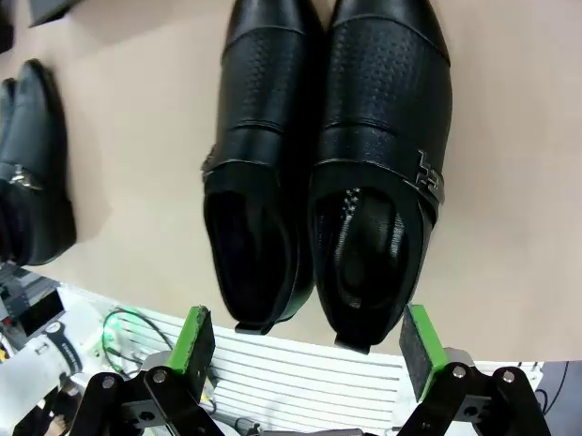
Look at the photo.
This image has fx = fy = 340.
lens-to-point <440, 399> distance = 76 mm
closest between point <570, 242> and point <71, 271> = Point <570, 242>
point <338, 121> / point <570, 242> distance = 225 mm
